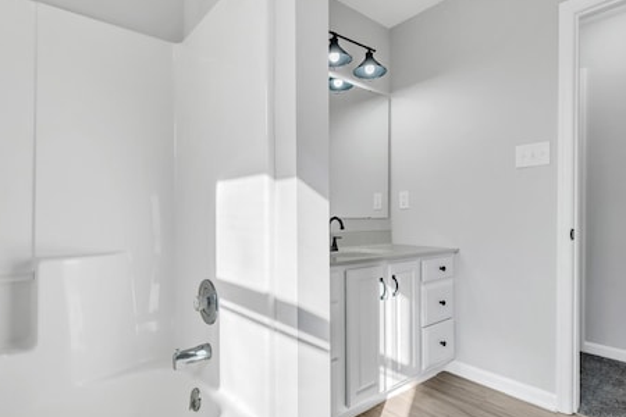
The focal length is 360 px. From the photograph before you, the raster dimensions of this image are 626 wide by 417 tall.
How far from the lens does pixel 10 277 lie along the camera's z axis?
1355mm

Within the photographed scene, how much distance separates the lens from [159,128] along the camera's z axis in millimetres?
1691

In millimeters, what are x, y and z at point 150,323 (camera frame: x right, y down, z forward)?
(-707, 507, 1610)

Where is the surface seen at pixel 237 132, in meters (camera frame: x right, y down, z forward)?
(-0.25, -0.25, 1.25)

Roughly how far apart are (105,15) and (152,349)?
1.45 metres

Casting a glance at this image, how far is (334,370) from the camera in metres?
1.64

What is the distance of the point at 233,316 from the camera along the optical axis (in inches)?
48.1

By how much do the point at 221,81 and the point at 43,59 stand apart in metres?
0.69

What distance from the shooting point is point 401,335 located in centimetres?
194

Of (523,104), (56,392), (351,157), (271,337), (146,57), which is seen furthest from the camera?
(351,157)

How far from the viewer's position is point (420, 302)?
206 centimetres

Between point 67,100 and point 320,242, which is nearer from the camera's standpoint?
point 320,242

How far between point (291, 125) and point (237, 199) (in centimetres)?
33

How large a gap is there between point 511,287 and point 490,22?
63.3 inches

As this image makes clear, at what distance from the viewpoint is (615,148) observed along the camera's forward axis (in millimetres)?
2583

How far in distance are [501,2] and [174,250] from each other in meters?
2.32

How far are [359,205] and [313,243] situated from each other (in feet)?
4.88

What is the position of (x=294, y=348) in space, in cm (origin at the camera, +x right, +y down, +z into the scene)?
(-5, 41, 104)

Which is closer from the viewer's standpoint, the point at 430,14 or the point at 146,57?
the point at 146,57

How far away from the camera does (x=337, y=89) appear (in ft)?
7.90

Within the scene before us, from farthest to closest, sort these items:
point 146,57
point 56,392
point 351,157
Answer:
point 351,157 → point 146,57 → point 56,392

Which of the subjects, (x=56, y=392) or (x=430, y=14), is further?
(x=430, y=14)

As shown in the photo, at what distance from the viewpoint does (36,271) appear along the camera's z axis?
1.34 metres
